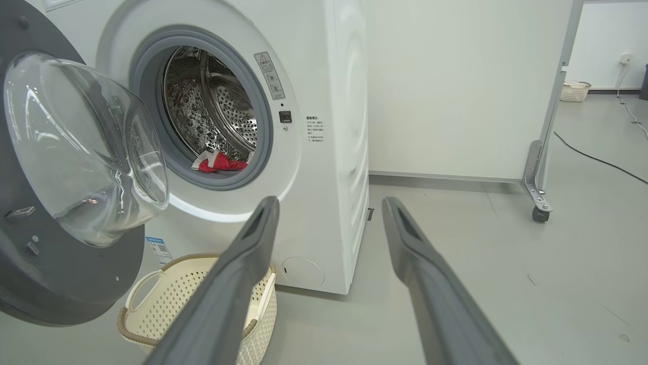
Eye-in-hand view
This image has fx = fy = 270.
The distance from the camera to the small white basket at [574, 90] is 222 centimetres.
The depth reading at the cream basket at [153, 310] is 55 centimetres.
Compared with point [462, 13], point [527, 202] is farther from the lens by 19 centimetres.
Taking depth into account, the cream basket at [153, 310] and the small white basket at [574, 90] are 320 centimetres apart.
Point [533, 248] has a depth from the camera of 75 centimetres.
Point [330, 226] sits 54 centimetres from the camera.
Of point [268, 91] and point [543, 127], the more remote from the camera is point [543, 127].
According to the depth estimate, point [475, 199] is 102 centimetres from the camera.
